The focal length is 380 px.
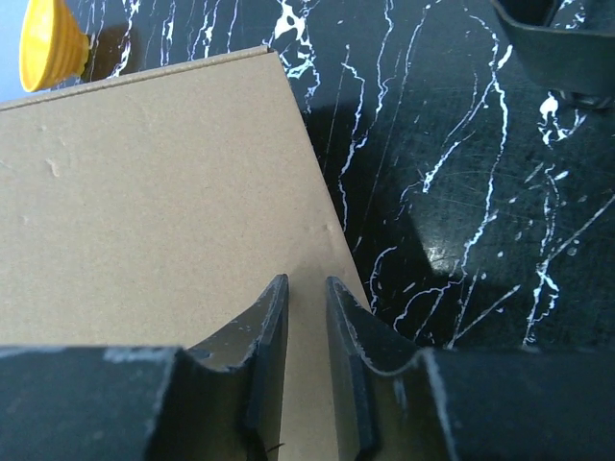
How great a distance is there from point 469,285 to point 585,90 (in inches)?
3.35

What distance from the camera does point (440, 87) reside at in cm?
17.8

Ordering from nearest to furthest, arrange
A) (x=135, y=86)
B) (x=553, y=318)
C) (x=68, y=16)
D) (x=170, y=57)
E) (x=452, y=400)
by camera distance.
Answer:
(x=452, y=400), (x=553, y=318), (x=135, y=86), (x=170, y=57), (x=68, y=16)

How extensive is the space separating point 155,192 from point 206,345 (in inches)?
3.80

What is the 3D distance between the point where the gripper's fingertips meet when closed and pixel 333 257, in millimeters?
15

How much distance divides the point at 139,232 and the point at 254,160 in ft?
0.18

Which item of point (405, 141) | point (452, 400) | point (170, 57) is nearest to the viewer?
point (452, 400)

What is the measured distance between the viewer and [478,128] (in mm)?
167

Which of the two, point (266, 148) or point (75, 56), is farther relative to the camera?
point (75, 56)

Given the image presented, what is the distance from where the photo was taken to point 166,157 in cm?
16.0

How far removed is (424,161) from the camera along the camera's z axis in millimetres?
182

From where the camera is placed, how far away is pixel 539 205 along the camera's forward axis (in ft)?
0.49

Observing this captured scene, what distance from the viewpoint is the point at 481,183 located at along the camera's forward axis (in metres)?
0.17

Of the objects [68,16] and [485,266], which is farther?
[68,16]

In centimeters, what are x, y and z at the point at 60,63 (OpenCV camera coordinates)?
(-29.3, -19.9, 43.3)

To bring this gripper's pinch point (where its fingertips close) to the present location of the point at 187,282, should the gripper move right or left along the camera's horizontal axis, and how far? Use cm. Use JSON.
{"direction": "left", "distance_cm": 4.6}

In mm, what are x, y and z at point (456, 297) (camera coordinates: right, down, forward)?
(66, 28, 170)

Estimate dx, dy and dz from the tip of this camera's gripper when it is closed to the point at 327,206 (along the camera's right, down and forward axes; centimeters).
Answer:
(0.8, -3.1, 1.0)

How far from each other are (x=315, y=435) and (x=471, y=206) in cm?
11.5

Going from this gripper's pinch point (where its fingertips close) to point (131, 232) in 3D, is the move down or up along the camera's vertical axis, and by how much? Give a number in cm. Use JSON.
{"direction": "up", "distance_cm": 2.0}

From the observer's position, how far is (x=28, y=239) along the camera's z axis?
0.15 metres

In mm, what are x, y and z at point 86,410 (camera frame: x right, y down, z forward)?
(-19, 15, 31)

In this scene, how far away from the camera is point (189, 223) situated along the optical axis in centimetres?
15.4

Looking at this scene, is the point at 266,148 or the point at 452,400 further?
the point at 266,148

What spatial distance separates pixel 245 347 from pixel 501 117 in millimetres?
146

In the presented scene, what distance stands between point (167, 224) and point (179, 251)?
13 mm

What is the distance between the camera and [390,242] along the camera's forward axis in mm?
192
